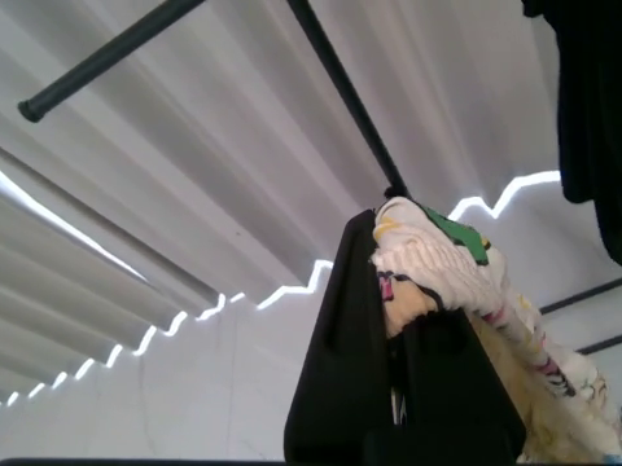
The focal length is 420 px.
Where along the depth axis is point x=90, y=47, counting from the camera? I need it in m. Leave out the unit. 0.991
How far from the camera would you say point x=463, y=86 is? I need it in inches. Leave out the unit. 44.1
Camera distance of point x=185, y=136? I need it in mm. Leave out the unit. 1185
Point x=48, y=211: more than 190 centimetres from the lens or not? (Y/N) N.
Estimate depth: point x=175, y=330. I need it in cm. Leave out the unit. 185.0
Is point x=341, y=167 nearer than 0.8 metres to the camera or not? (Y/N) N.
